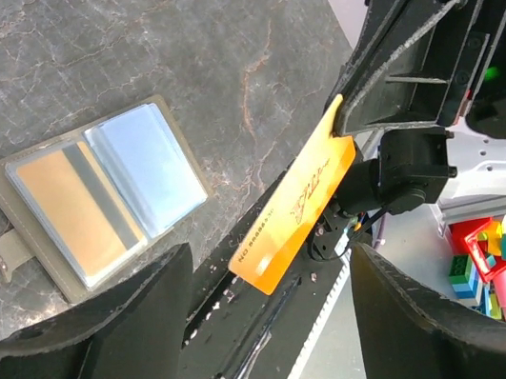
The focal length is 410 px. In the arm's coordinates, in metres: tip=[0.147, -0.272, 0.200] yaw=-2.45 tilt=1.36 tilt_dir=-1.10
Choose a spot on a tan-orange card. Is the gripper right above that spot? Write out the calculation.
Tan-orange card: at (271, 245)
Where the gripper would land: (65, 304)
Gap right in the image ≈ 0.017 m
Gap up in the image ≈ 0.009 m
Image right, in the arm's axes = (cos(yaw), sin(yaw)) = (cos(-2.45), sin(-2.45)) = (-0.770, -0.638)
Image up, in the arm's axes = (-sin(yaw), cos(yaw)) = (0.638, -0.770)
Move = gap right × image right + gap up × image up = 0.017 × (-0.770, -0.638) + 0.009 × (0.638, -0.770) = (-0.007, -0.018) m
New position = tip + move = (0.147, -0.272) + (-0.007, -0.018) = (0.140, -0.290) m
Length of the move = √((-0.007)² + (-0.018)²) = 0.019 m
Lined up (within 0.02 m)? 0.019 < 0.02, so yes
